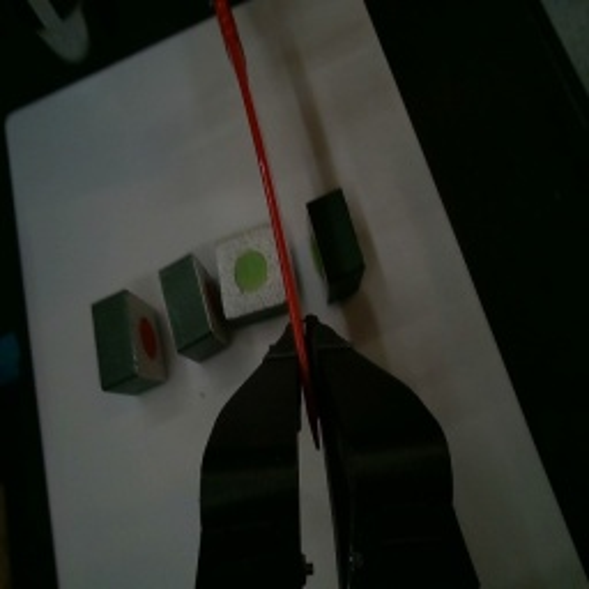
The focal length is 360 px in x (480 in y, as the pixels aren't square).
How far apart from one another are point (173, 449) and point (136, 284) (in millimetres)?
80

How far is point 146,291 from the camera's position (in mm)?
224

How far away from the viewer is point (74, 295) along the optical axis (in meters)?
0.227

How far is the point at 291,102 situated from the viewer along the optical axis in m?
0.230

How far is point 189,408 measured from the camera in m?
0.212

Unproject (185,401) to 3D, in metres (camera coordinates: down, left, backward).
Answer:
(0.046, 0.065, -0.213)

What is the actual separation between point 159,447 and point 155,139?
0.147 m

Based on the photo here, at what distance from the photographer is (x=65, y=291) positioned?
0.748 ft

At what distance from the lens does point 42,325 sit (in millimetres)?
226

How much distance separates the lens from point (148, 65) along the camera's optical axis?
0.243 metres

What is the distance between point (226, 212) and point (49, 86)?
147 millimetres

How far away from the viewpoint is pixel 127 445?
213mm

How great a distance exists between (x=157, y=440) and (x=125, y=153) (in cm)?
14.0

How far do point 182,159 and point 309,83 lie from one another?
8.9cm

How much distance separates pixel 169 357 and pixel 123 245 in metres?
0.063

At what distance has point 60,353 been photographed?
0.732 feet

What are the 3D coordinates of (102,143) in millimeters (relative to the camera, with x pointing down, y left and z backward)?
(-77, 129, -238)

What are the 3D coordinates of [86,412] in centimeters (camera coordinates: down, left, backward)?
(5.3, 12.7, -21.7)
